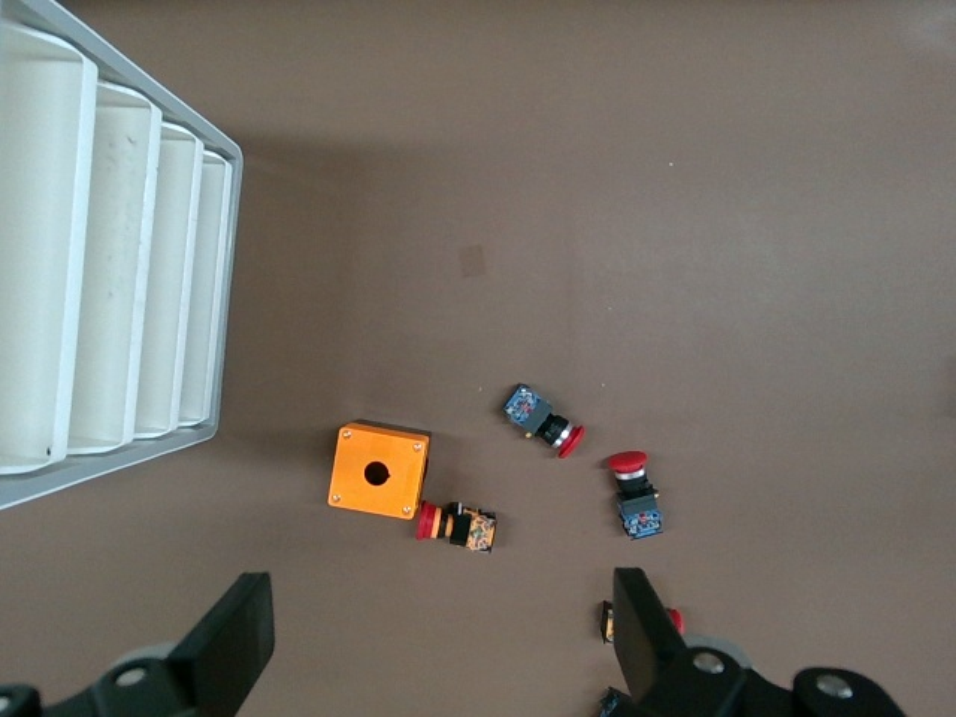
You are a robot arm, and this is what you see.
Compared to the orange box near (380, 462), does the red-capped button near (629, 462) lie to the left or the right in this wrist-camera image? Format: JSON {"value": "right"}
Does the orange box near (380, 462) measure over 10 cm across? Format: JSON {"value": false}
